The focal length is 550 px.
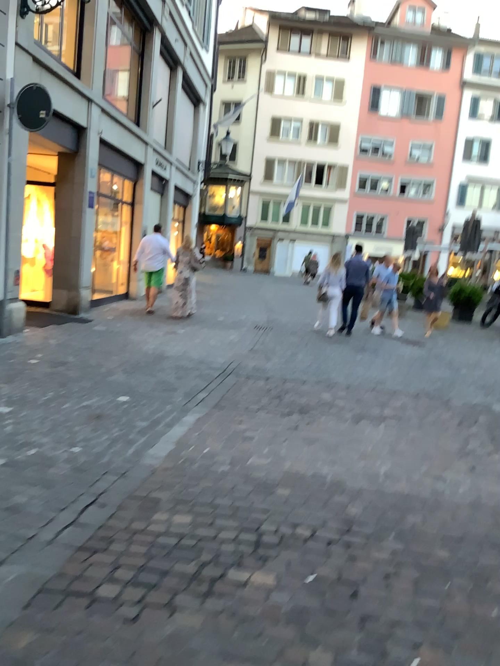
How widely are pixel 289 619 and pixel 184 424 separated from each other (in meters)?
2.45

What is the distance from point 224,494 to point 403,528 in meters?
0.98

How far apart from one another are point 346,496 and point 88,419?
2067 millimetres

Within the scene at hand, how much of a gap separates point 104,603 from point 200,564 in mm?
458

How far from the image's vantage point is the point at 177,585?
2.21 metres

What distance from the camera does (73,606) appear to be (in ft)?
6.68

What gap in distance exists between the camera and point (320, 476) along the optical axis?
3523mm

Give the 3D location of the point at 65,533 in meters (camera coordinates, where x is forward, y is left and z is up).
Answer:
(2.57, 0.86, -0.97)

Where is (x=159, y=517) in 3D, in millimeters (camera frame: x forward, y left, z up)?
(2787, 455, -970)

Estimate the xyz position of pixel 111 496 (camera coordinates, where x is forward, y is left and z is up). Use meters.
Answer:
(2.99, 0.74, -0.93)

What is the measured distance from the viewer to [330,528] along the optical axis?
2811 mm

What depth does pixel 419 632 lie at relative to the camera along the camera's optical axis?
204 centimetres

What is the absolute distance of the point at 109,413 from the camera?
4406 mm

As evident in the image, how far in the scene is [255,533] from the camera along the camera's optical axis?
2688 millimetres

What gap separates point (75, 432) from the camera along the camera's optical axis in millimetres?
3896

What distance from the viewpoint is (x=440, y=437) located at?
469 centimetres
